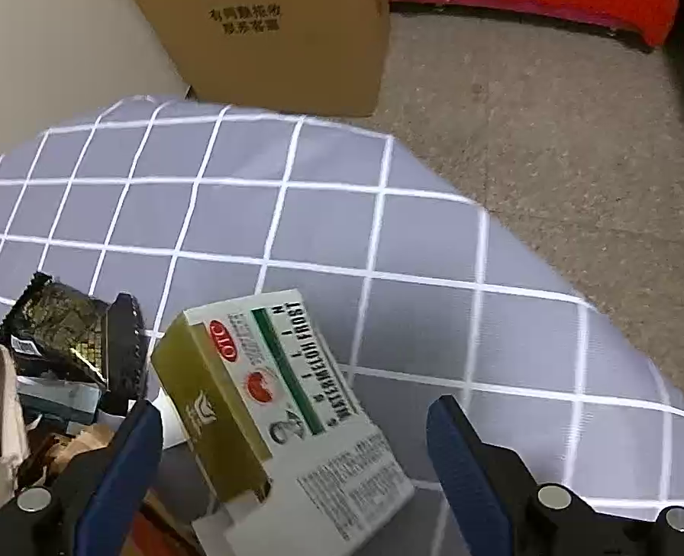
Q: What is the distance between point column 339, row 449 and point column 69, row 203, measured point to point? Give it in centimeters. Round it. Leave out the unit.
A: 17
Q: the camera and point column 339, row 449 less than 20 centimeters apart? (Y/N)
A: Y
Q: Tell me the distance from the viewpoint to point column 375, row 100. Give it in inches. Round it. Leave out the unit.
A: 41
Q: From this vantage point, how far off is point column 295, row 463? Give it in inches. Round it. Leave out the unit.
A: 4
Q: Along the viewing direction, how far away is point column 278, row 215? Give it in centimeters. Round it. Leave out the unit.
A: 18
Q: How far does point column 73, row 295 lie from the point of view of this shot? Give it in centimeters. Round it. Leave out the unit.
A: 17
